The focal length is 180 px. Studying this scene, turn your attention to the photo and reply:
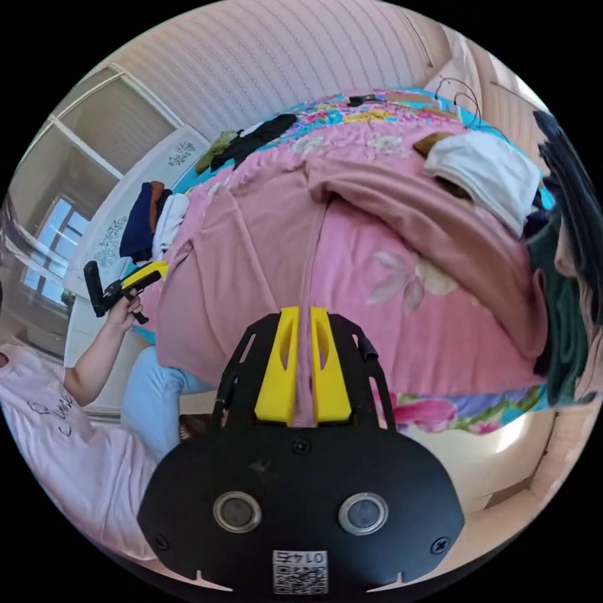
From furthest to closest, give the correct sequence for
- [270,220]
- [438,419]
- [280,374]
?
[270,220], [438,419], [280,374]

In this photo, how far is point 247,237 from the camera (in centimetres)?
32.8

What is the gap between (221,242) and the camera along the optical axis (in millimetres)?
371

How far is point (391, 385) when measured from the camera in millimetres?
185

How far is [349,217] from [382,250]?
0.290ft

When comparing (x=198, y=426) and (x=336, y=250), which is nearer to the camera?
(x=336, y=250)

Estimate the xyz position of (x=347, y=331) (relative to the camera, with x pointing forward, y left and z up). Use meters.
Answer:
(0.095, -0.024, -0.013)

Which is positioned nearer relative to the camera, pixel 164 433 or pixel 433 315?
pixel 433 315

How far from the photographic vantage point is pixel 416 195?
0.669ft

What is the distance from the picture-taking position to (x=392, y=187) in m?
0.223

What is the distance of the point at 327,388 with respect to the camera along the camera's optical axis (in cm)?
6.8

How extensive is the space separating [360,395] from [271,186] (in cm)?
52.3

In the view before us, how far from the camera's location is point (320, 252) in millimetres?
257

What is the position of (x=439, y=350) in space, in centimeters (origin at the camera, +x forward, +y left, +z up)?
(16.7, -15.9, -4.8)

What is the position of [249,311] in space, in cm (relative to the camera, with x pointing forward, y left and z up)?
(27.5, 8.6, -0.4)

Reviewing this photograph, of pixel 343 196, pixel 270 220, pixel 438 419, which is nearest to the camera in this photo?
pixel 438 419

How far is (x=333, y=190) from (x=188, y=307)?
399 millimetres

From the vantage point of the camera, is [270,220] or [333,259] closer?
[333,259]

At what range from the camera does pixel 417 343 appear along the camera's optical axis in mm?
180

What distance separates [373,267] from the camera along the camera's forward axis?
22.2 centimetres

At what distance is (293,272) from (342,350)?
203 mm

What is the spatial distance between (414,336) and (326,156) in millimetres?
475

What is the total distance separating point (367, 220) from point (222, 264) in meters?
0.289
